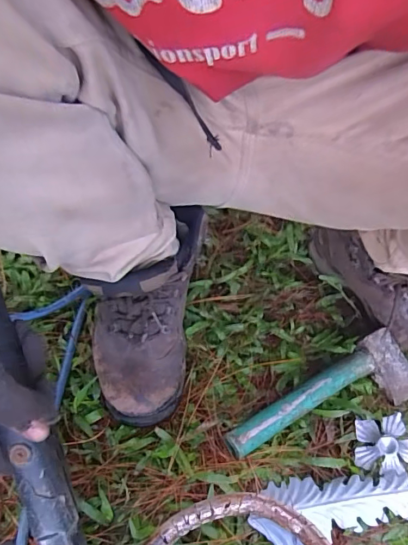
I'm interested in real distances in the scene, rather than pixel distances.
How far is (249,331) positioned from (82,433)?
0.249 m

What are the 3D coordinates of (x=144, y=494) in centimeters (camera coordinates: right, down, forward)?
(-6.4, 23.8, 41.4)

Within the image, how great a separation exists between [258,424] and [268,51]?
342 mm

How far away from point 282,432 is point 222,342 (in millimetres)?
138

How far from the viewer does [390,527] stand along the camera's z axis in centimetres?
40.1

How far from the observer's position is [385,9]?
229 mm

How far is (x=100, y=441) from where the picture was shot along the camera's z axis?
45.3cm

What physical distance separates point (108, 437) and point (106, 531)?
0.335 ft

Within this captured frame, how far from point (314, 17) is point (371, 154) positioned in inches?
5.57

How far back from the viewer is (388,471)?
0.448 metres

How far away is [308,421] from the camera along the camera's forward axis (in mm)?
492

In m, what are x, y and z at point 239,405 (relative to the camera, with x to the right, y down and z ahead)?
(0.043, 0.167, 0.502)

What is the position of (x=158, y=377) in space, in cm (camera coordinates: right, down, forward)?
(-5.1, 12.3, 47.0)

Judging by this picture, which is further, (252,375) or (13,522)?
(252,375)

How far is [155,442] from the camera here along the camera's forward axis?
1.499 ft

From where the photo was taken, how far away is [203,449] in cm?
45.4

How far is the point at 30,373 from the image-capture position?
1.061 ft

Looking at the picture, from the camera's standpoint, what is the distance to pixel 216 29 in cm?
24.1

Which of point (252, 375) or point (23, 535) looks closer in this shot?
point (23, 535)

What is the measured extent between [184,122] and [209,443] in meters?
0.309
